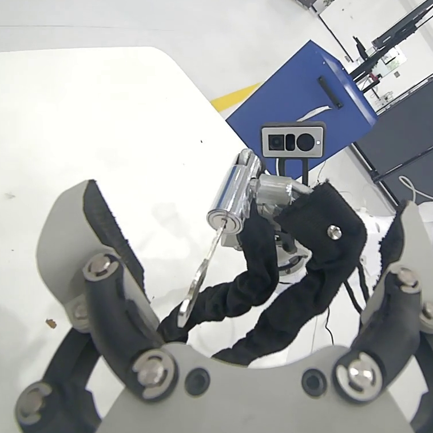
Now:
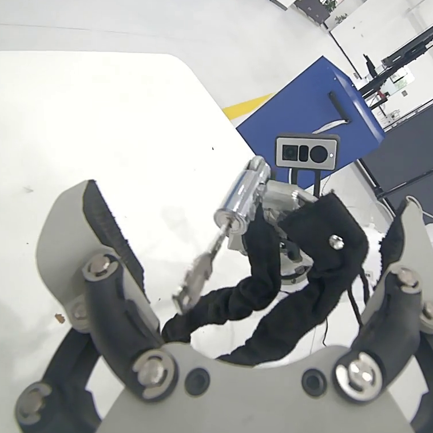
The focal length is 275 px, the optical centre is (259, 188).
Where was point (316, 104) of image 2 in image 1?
[305, 90]
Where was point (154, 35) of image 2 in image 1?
[138, 28]
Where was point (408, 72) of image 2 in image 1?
[399, 53]
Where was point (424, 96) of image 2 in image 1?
[416, 76]
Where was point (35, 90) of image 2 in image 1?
[13, 93]
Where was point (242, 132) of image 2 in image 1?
[232, 124]
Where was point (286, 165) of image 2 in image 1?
[273, 155]
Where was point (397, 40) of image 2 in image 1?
[387, 20]
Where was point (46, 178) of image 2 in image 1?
[30, 183]
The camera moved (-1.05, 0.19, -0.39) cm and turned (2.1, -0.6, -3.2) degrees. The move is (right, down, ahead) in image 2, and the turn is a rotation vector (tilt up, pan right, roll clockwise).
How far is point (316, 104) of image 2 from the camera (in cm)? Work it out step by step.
In image 1: (305, 90)
Lens distortion: small
Without the rotation = (305, 90) rotated by (-2.1, 0.6, 3.2) degrees = (312, 104)
Disparity in x = 312 - 316 = -4 px, too small to triangulate
Depth by eye: about 107.1 cm
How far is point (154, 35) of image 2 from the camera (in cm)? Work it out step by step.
In image 1: (138, 28)
Lens distortion: too large to triangulate
Depth by eye: about 178.0 cm
